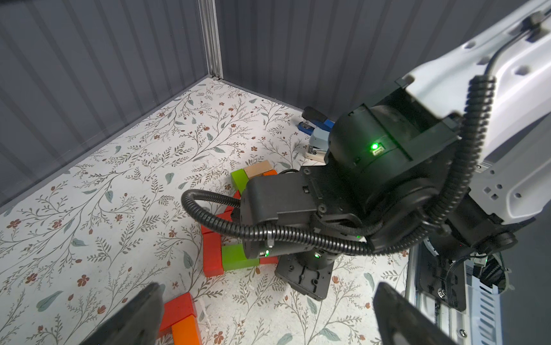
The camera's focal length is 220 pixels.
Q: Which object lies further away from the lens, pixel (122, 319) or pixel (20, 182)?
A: pixel (20, 182)
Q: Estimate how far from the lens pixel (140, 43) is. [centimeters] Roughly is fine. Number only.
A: 55
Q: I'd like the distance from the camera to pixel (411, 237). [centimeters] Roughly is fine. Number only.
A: 16
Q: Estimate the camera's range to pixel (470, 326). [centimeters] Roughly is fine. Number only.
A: 34
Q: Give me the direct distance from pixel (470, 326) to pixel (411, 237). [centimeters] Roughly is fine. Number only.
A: 32
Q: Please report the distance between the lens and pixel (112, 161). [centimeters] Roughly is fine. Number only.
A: 49
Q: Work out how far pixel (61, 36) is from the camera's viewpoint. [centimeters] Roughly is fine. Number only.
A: 41
